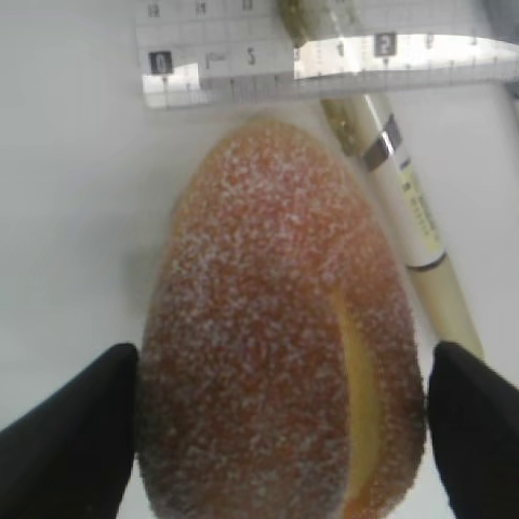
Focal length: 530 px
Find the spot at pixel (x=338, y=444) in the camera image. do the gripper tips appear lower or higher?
Higher
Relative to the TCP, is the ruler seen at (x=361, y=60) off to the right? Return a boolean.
True
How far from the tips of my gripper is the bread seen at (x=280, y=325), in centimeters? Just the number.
3.3
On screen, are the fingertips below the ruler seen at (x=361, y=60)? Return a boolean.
True
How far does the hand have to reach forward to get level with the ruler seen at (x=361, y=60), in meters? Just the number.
0.028
